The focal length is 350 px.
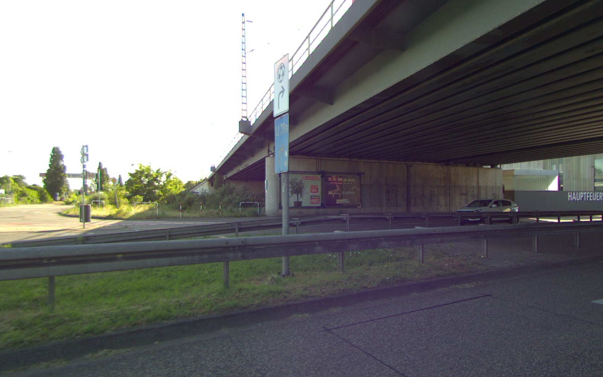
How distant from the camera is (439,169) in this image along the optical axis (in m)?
35.5

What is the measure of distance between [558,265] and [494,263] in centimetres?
188

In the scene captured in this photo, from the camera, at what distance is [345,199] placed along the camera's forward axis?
30.5 metres

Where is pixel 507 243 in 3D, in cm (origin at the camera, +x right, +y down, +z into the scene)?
(586, 150, 999)

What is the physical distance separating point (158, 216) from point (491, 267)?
22.4 metres

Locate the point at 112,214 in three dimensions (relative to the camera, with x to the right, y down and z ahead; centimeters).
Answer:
(-1263, 171, 2383)

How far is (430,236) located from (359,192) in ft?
80.7

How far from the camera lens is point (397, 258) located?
7365 millimetres

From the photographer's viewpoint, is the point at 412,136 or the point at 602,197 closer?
the point at 412,136

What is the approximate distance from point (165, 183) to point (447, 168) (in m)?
37.8

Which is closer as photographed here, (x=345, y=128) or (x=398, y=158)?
(x=345, y=128)

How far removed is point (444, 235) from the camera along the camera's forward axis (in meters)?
6.82

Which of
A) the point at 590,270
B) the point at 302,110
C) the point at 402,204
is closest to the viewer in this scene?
the point at 302,110

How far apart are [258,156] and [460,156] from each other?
19.9 meters

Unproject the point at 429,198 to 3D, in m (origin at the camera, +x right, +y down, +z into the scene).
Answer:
(12.59, 0.98, 34.88)

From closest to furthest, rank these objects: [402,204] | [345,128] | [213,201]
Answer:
[345,128] → [213,201] → [402,204]

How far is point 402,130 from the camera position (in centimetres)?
2000

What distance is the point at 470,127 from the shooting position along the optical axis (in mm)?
19189

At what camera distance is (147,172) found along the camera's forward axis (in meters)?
51.4

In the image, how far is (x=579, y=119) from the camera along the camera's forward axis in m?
17.1

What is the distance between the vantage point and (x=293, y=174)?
28411mm

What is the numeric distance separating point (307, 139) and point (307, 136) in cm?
63
